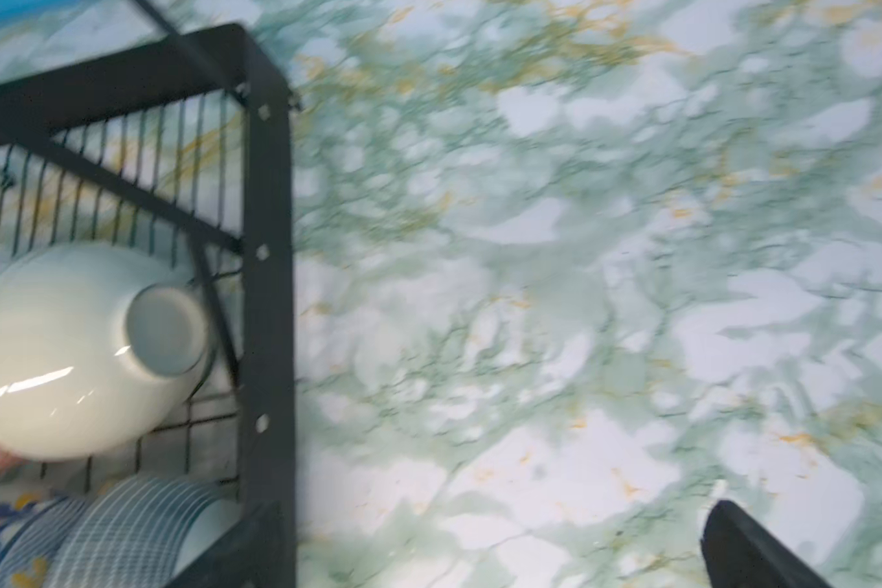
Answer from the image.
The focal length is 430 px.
**is the cream-white bowl at pixel <50, 348> on the gripper's right side
(yes/no)**
no

**TCP to the dark navy bowl at pixel <120, 545>, side/vertical/depth components in inches? Roughly is fine.**
6 to the left; 4 down; 2 forward

**In gripper-forward terms, how far away is the cream-white bowl at pixel <50, 348> from the tips in inches? Roughly is fine.**
4

